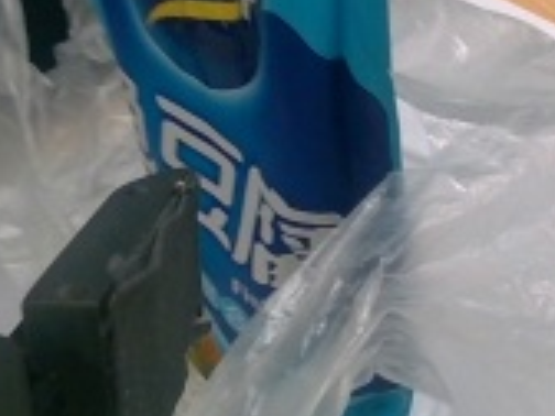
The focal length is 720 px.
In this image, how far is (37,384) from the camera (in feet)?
0.231

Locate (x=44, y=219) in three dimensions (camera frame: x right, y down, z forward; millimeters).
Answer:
(-115, 5, 372)

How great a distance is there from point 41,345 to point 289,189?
0.364ft

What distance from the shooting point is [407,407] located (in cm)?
22.8

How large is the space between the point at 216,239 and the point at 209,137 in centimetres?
3.4

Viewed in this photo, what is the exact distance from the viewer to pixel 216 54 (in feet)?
0.606

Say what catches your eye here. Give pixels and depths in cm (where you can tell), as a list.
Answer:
- bag [523, 278]
- pouch [256, 80]: 17.5 cm

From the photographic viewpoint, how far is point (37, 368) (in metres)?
0.071

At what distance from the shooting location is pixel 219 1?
0.174 metres

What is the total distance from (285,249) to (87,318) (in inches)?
4.76

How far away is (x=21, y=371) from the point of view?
0.217 ft

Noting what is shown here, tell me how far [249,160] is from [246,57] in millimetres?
28

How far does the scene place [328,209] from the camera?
175 millimetres

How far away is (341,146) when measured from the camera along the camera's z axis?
0.538ft

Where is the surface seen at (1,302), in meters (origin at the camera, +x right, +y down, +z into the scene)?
(-0.139, 0.048, 0.383)
